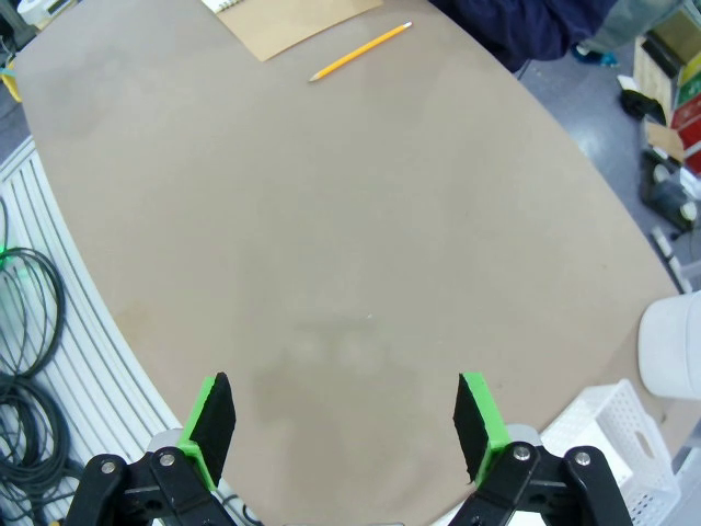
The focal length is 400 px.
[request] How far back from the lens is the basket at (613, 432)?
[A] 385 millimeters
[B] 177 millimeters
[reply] A
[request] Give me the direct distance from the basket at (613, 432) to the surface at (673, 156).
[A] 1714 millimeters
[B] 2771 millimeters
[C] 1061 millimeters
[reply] A
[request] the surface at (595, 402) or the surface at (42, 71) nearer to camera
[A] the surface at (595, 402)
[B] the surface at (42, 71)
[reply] A
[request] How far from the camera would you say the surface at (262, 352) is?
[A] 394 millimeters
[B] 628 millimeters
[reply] A
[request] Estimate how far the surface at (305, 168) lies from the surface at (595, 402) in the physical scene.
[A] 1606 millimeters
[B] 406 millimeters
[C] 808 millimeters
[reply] B
